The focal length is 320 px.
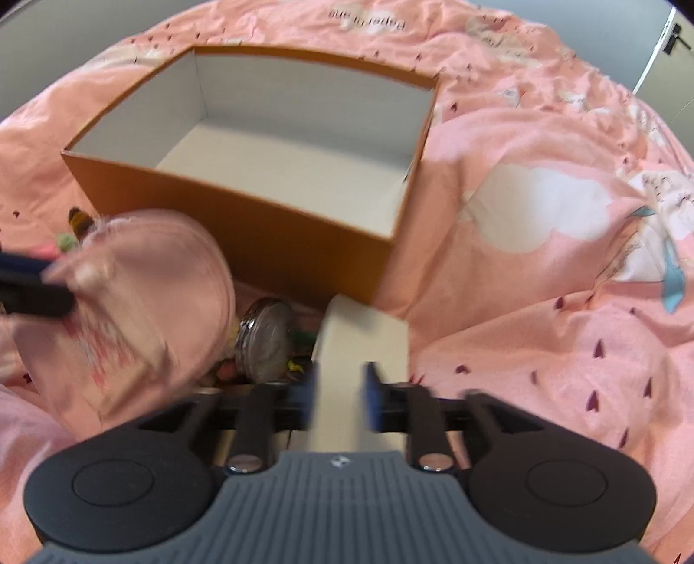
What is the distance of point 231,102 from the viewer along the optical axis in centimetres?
35.4

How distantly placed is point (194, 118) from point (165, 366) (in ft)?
1.219

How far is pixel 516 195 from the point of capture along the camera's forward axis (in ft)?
0.789

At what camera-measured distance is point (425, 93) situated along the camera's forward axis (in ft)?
0.877

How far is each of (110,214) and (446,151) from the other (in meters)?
0.365

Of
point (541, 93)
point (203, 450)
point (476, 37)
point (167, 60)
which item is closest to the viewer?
point (203, 450)

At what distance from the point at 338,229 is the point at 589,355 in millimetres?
188

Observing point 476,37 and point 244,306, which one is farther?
point 476,37

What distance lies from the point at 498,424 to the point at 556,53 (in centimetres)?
107.3

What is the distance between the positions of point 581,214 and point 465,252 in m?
0.106

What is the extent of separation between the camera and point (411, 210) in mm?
310

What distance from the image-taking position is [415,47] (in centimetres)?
48.6

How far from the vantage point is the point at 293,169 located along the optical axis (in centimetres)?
33.8

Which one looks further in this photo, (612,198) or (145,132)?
(145,132)

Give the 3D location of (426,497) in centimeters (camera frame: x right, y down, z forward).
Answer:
(1.4, 3.4, 4.5)

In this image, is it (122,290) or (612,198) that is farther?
(612,198)

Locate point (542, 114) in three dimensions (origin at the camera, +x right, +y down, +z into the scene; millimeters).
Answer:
(298, -264, 364)

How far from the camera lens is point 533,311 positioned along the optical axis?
0.194 metres

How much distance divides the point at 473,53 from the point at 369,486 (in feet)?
2.415

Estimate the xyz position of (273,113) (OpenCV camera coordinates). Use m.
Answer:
(-0.087, -0.222, 0.356)

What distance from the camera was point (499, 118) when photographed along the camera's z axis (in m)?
0.353

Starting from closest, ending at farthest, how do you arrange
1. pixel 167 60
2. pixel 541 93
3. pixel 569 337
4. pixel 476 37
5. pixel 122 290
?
pixel 122 290 → pixel 569 337 → pixel 167 60 → pixel 541 93 → pixel 476 37

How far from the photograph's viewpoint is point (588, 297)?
20.0 centimetres
